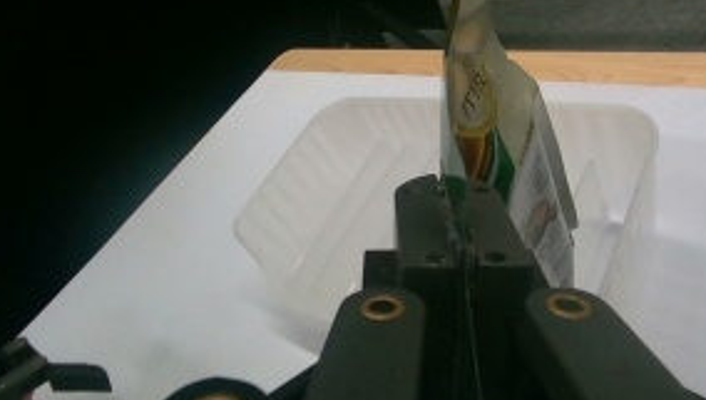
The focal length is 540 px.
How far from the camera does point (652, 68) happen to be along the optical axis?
1.356 ft

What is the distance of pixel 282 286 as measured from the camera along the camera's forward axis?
0.344 m

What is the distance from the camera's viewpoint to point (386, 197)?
0.367 m

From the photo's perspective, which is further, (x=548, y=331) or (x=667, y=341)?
(x=667, y=341)

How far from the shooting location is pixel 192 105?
1.126 m

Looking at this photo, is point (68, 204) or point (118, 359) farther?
point (68, 204)

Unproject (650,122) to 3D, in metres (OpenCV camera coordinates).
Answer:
(0.139, -0.036, 0.241)

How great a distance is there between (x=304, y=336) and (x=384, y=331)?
0.335 m

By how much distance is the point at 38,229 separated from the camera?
0.940 meters

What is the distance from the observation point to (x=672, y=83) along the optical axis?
394 mm

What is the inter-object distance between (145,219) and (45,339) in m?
0.144

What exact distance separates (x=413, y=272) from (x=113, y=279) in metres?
0.535

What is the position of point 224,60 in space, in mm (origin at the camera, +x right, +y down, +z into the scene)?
(-273, -300, 1178)

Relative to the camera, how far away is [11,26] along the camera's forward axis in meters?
0.872

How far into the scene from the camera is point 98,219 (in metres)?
1.013

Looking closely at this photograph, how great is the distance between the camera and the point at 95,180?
100.1 cm

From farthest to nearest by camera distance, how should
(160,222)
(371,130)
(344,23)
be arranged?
(344,23), (160,222), (371,130)

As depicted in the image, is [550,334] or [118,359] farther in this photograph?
[118,359]

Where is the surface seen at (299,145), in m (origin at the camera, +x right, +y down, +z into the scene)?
(-0.037, -0.039, 0.389)

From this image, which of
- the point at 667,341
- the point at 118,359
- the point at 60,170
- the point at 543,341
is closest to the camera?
the point at 543,341

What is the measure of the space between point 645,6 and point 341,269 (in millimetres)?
1450

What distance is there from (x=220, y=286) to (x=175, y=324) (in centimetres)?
4.7

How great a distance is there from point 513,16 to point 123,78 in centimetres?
118.1
